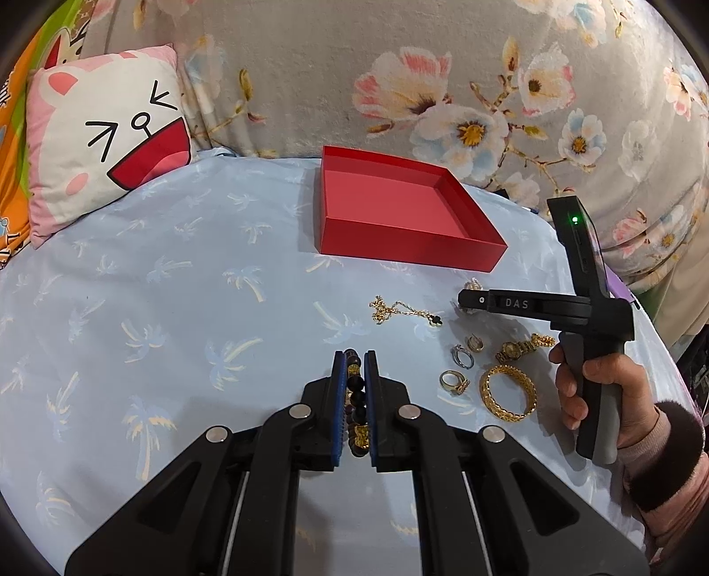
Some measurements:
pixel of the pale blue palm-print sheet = column 178, row 310
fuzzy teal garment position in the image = fuzzy teal garment not found
